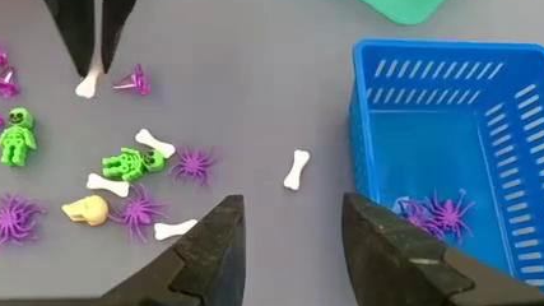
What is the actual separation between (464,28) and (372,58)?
0.120 meters

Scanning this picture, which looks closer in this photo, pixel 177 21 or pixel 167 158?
pixel 167 158

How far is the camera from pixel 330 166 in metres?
0.260

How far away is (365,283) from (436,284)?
0.028 meters

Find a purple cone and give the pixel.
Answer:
(131,82)

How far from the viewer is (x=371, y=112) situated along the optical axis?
27.5 centimetres

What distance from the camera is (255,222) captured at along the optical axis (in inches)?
9.56

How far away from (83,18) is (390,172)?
0.192 meters

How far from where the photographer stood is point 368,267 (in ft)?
0.288

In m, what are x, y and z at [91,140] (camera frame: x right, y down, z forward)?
(-0.111, -0.007, 0.250)

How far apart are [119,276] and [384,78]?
189mm

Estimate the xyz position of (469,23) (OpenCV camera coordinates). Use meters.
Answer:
(0.146, -0.096, 0.312)

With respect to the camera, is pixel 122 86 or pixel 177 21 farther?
pixel 177 21

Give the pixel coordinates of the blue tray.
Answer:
(542, 157)

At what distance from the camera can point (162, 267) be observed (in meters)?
0.066

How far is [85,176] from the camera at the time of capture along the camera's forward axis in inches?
9.50

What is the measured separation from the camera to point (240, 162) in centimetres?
25.5

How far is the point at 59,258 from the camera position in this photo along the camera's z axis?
224 millimetres
